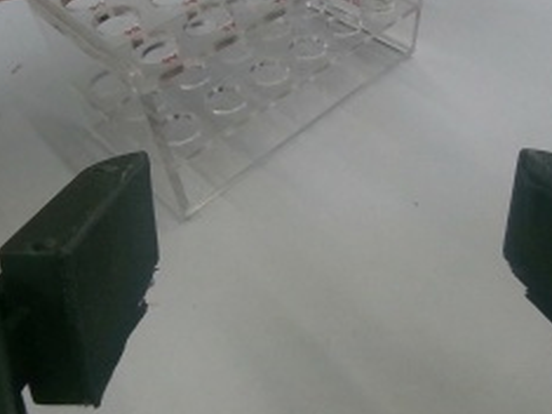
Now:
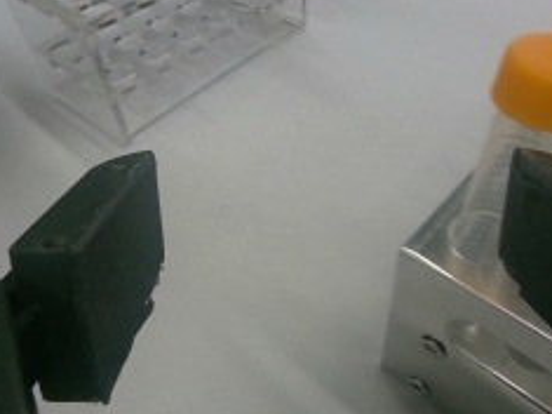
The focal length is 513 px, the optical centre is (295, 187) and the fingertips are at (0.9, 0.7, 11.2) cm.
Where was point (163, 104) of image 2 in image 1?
[237, 165]
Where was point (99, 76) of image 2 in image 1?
[151, 130]
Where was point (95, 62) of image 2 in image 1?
[146, 108]
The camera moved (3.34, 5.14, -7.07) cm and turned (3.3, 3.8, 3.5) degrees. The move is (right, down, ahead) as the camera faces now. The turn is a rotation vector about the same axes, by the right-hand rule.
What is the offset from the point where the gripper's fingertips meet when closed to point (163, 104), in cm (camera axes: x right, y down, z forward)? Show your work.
Same point in image 1: (237, 165)
Lens distortion: small
Without the rotation = (237, 165) rotated by (-3.3, -3.8, -3.5) degrees = (202, 199)
Shift in y = 199 - 104 = 95 px
Pixels from centre = 199 - 187 = 12 px
Depth = (focal length * move down - pixels from centre * move ahead) / shift = (513 * 5.14 - 12 * (-7.07)) / 95 = (2636.82 - (-84.84)) / 95 = 2721.66 / 95 = 28.6 cm
Right of the camera = (x - centre x) * depth / focal length = (163 - 295) * 28.6 / 513 = -7.4 cm
Down from the camera = (y - centre y) * depth / focal length = (104 - 187) * 28.6 / 513 = -4.6 cm
From the fingertips = (right, down, depth) - fingertips = (-7.4, -4.6, 28.6) - (0.9, 0.7, 11.2) = (-8.3, -5.3, 17.4) cm
Between the fingers? no
